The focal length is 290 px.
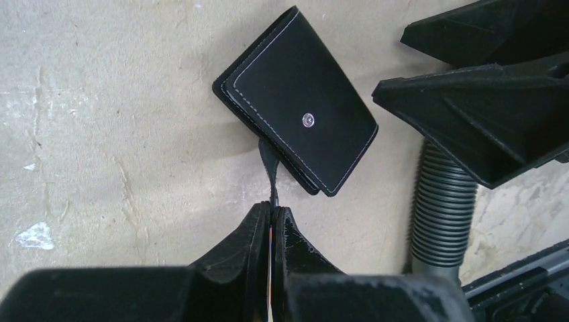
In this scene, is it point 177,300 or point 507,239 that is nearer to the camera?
point 177,300

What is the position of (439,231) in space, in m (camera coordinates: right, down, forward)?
(0.131, 0.060, 0.249)

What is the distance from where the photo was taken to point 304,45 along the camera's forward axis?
174 millimetres

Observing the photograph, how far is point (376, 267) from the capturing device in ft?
0.927

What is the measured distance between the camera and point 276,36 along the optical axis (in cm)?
16.4

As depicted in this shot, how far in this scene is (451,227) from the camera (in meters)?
0.246

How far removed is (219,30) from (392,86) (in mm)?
108

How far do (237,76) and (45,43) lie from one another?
0.099 m

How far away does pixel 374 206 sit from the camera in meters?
0.262

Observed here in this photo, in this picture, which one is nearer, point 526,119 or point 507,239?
point 526,119

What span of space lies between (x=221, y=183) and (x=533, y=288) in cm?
46.2

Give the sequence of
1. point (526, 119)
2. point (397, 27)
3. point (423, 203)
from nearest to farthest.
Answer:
point (526, 119) < point (397, 27) < point (423, 203)

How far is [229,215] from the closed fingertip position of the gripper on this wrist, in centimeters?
7.2

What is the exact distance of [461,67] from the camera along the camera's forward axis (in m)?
0.205

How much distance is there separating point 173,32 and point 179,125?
0.054m

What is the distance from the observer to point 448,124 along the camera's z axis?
15.5 cm

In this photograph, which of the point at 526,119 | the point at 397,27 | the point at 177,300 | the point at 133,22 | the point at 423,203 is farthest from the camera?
the point at 423,203

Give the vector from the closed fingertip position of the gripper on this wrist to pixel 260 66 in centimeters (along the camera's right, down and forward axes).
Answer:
(-0.8, -7.8, 1.3)

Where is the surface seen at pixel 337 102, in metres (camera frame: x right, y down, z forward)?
(0.033, -0.040, 0.193)

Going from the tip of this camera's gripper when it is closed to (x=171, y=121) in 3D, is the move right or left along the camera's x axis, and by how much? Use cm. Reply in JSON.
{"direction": "left", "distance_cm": 6.5}

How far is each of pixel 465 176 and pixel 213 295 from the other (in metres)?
0.251

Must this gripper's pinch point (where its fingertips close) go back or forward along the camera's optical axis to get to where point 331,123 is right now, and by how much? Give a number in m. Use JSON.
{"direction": "forward", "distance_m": 0.043}

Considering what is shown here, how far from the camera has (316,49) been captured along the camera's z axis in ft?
0.588

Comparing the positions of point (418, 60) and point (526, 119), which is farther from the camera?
point (418, 60)

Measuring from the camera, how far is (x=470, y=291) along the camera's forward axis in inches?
13.94

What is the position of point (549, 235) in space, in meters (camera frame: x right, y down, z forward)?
(0.368, 0.104, 0.404)

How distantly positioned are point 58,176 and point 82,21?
3.38 inches
